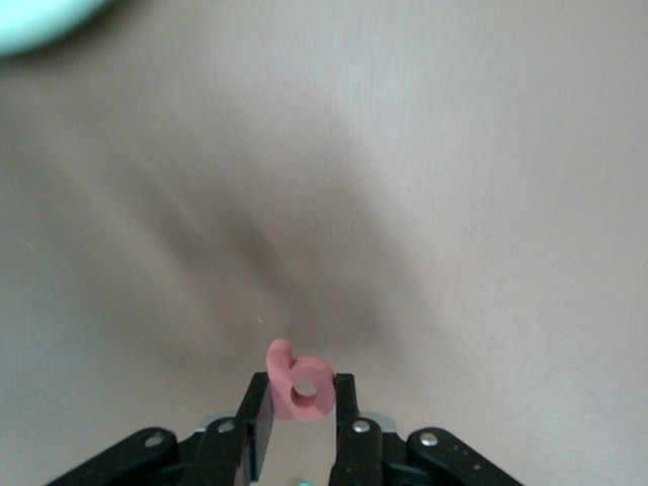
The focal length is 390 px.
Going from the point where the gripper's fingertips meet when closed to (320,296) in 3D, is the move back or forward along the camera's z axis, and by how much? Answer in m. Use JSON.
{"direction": "forward", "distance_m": 0.039}

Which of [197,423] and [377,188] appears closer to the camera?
[377,188]

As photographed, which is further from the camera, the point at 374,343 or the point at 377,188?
the point at 374,343

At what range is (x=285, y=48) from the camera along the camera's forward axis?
6.83 inches

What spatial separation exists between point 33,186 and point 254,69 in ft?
0.401

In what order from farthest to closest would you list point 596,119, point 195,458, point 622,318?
point 622,318 > point 596,119 > point 195,458

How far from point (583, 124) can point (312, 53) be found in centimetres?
12.9

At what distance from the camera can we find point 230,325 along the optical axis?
0.683ft

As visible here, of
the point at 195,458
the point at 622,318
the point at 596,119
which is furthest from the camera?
the point at 622,318

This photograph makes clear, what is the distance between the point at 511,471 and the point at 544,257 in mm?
133

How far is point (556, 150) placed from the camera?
183 millimetres

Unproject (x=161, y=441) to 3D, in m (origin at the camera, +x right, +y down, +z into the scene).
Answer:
(-0.046, 0.054, 0.108)

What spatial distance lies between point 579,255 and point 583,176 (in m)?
0.040

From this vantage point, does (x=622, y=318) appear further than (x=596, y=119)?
Yes

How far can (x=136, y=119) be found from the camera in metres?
0.181

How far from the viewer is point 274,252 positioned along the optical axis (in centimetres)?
19.8

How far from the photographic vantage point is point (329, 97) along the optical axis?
0.179 meters

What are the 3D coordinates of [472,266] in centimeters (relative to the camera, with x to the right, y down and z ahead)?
(7.4, 1.0, 19.9)

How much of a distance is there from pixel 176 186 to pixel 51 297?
9.3 cm

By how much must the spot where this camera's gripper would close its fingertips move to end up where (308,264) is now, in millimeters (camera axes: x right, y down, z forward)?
(1, -53, 35)

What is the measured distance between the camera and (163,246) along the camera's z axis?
0.197 meters

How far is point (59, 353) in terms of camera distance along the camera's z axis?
21.3 centimetres

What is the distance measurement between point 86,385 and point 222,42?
19.6cm

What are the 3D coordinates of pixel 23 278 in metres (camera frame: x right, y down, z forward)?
(-0.158, 0.016, 0.202)

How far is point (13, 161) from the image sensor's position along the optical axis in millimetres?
186

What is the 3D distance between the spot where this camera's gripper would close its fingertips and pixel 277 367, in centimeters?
2.1

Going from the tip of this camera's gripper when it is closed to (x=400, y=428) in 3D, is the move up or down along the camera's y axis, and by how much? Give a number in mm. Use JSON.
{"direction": "down", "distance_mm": 42}
